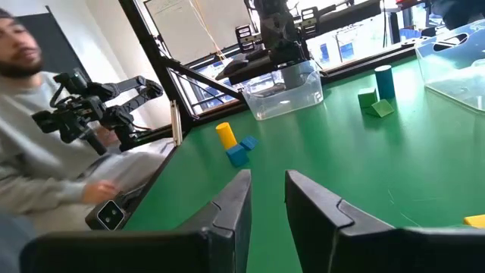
**How far in front of the end effector tip, along its axis, is the yellow cylinder @ (224, 131)?**
40.6 cm

**Relative to the gripper, is the yellow cylinder @ (224, 131) on the left? Yes or no?**
Yes

